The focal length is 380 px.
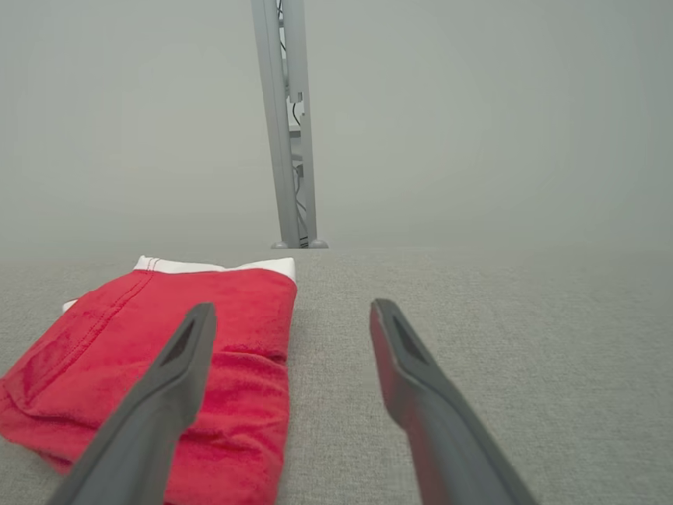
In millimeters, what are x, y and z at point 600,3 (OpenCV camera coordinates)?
(348, -330, 557)

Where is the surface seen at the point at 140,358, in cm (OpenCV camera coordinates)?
(-10.8, 5.8, 19.8)

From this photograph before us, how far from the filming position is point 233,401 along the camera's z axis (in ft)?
0.620

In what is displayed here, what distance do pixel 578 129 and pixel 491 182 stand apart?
13.7cm

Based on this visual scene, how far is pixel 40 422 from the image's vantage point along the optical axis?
160 mm

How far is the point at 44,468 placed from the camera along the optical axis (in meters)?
0.183

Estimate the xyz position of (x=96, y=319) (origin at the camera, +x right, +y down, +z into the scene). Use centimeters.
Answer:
(-14.6, 4.0, 21.7)

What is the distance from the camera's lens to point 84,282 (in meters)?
0.371

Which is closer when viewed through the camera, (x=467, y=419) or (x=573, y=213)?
(x=467, y=419)

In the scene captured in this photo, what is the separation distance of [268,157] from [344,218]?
17.4 cm

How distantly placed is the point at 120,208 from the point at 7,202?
25.2cm

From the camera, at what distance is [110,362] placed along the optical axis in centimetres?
19.3

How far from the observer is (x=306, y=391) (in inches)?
9.17

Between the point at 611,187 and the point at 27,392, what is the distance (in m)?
0.789

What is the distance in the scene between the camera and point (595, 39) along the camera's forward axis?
577 mm

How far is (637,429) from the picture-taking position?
0.213 m

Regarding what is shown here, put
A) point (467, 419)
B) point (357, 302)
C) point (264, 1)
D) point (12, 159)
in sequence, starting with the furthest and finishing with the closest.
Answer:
1. point (12, 159)
2. point (264, 1)
3. point (357, 302)
4. point (467, 419)

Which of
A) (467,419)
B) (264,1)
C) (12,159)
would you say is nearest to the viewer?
(467,419)

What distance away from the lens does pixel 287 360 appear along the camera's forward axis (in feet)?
0.845

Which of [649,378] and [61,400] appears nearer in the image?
[61,400]

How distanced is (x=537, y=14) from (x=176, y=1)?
0.511 metres

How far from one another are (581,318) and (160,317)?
0.970ft

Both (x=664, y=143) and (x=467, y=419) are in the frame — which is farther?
(x=664, y=143)
